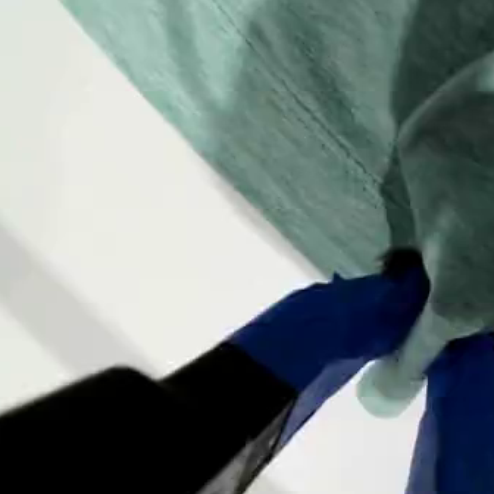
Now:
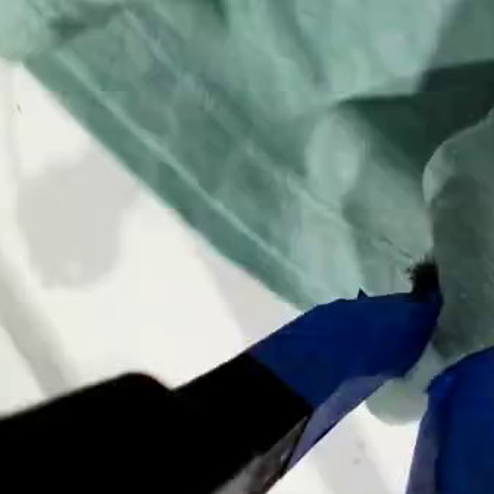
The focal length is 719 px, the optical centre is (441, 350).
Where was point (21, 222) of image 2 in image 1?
out of view
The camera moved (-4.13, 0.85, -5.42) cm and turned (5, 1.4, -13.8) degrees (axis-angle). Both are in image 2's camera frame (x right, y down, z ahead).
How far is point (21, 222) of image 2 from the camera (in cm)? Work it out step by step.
Same point in image 1: out of view, so can't triangulate
Estimated depth ≈ 27.4 cm
